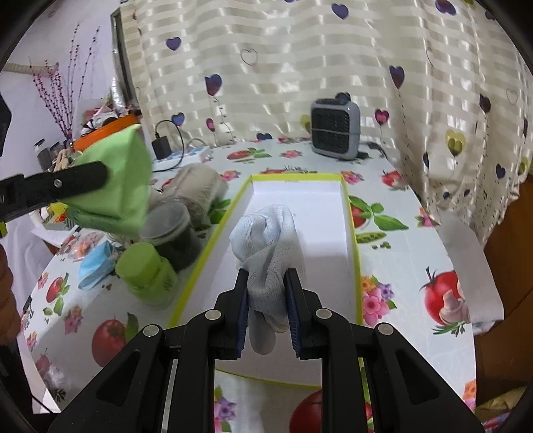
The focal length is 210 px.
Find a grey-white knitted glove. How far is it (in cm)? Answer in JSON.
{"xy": [270, 243], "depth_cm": 12.2}
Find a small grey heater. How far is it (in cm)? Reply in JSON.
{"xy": [335, 130], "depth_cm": 38.5}
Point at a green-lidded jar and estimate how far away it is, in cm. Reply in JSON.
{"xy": [147, 266], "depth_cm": 16.9}
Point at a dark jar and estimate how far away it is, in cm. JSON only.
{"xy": [170, 230], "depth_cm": 20.9}
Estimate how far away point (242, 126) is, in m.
0.571
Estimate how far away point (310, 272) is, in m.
0.208
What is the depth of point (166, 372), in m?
0.055
